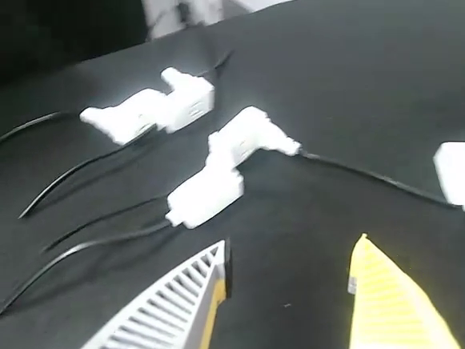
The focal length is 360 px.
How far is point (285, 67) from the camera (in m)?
0.402
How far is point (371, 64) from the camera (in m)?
0.401
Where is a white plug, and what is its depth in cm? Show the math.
Pixel: (250, 132)
Opposite edges: (245, 109), (253, 152)
Span in the image = √((253 - 245)² + (152 - 109)²) = 44 px
True span ≈ 3.8 cm
Depth = focal length × true span / span in the image = 360 × 3.8 / 44 = 31.1 cm
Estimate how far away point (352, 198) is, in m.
0.285
